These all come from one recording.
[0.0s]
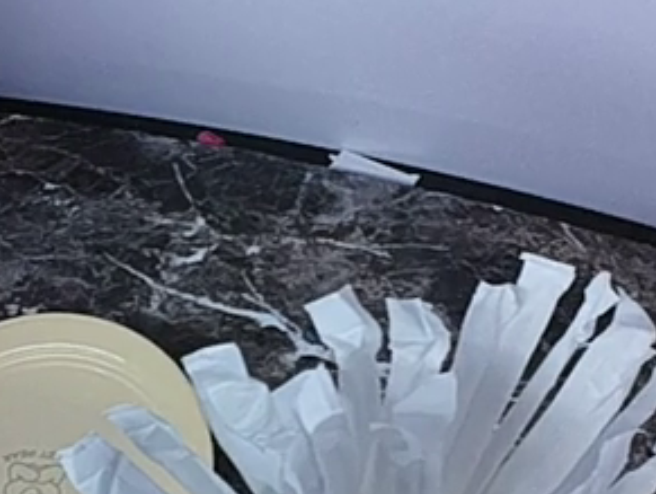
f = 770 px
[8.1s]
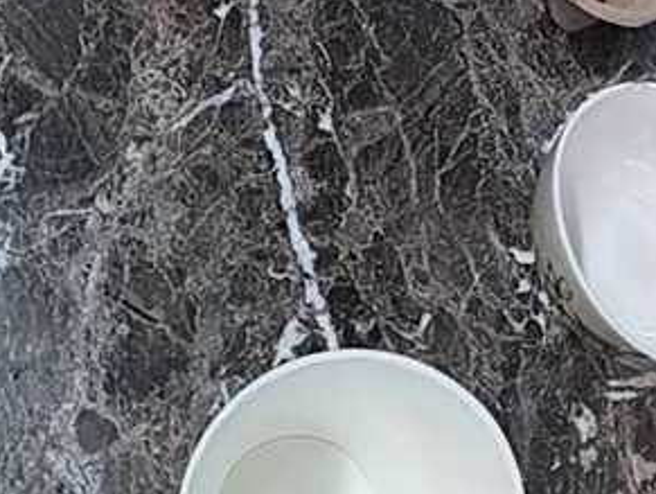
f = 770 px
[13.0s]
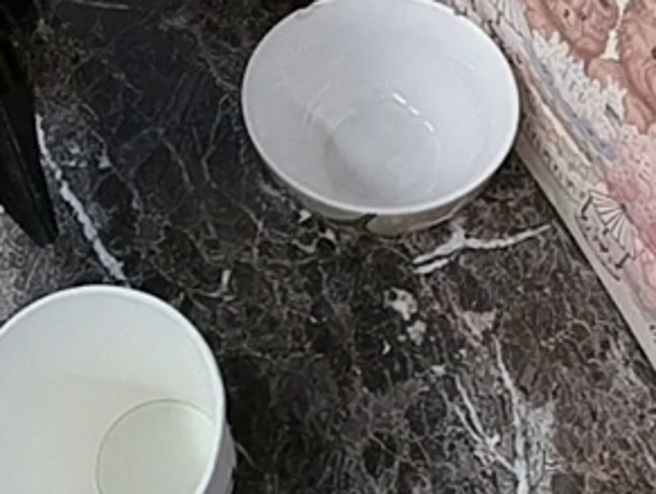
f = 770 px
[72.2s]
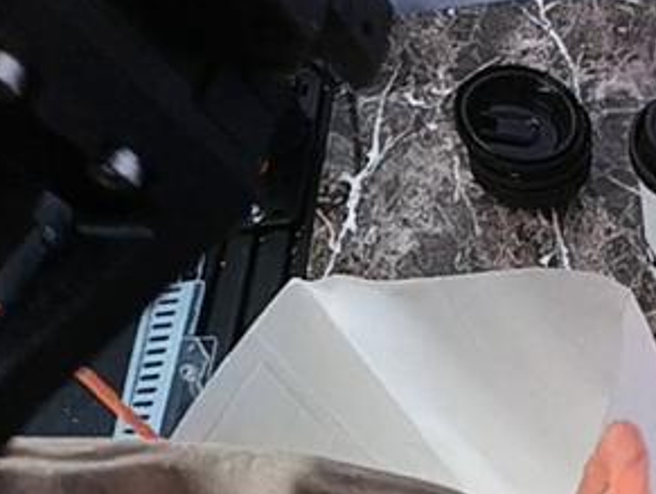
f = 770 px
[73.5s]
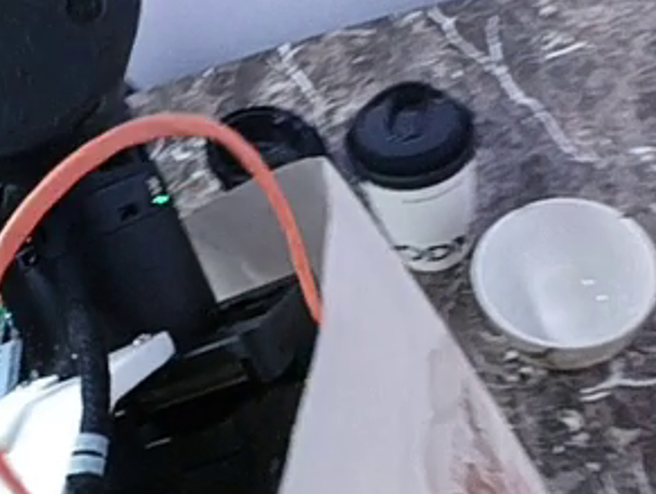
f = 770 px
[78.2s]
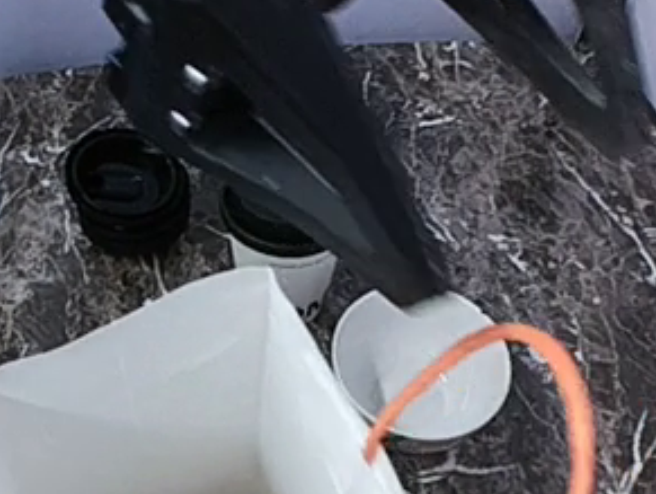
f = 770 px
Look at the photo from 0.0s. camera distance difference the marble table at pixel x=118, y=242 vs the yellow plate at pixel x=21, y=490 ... 4.6 in
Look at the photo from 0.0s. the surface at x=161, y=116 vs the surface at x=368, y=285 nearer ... the surface at x=368, y=285
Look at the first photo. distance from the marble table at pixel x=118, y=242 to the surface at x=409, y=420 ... 13.8 in
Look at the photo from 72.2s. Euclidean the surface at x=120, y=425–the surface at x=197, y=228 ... 18.0 in
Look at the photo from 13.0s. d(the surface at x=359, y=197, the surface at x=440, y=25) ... 3.5 in
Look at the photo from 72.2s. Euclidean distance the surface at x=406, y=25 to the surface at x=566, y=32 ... 6.0 in
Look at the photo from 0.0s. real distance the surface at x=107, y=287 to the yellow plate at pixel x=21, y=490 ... 5.6 in
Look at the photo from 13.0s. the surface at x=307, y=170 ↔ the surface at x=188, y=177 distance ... 2.7 in
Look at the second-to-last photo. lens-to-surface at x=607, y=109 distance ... 25.1 in
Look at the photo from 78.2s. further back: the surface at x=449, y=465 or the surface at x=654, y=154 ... the surface at x=654, y=154
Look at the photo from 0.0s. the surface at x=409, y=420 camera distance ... 7.1 in
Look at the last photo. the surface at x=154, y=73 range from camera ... 5.9 in
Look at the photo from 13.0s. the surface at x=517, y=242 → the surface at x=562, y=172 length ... 1.7 in
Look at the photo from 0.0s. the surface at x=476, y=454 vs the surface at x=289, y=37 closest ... the surface at x=476, y=454
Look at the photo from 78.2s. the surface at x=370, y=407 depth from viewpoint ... 19.9 in
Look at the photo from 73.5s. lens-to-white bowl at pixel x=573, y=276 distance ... 20.1 in
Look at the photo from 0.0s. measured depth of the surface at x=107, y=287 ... 18.4 in
